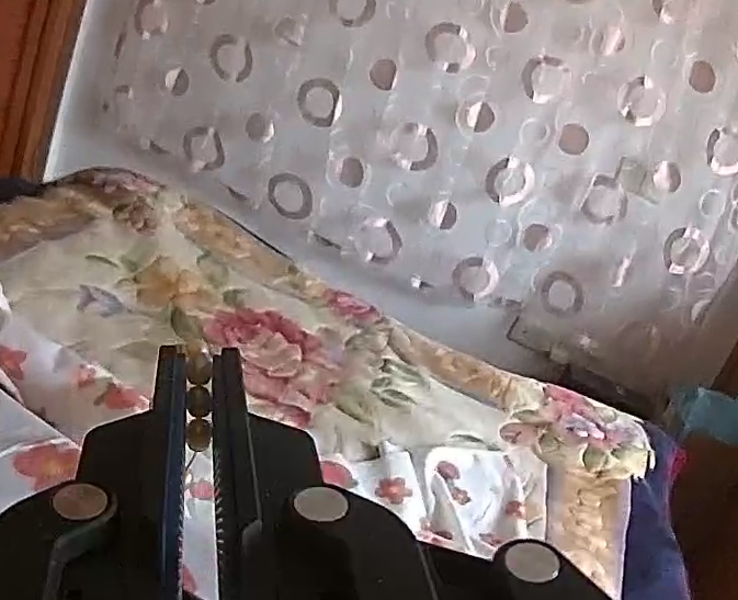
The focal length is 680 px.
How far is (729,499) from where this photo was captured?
65.64 inches

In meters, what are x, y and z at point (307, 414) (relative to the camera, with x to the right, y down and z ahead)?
(-0.094, 0.184, 1.081)

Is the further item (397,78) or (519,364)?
(519,364)

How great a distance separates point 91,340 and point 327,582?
1002 mm

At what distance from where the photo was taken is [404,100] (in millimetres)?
2002

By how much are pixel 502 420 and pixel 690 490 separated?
2.677 feet

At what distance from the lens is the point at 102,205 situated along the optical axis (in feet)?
4.300

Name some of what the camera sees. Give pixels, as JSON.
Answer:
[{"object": "cream bead necklace", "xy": [197, 398]}]

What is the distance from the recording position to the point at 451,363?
1409 millimetres

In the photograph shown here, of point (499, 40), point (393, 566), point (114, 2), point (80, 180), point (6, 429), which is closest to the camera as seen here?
point (393, 566)

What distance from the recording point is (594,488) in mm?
1168

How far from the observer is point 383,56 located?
77.42 inches

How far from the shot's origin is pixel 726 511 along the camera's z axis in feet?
5.421

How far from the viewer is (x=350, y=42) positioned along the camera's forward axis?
196.7 centimetres

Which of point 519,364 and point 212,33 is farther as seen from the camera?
point 519,364

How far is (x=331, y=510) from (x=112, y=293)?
1113 mm

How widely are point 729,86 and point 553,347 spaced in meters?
0.986

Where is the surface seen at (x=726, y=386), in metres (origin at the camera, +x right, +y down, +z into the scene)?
(1.177, 0.311, 1.969)
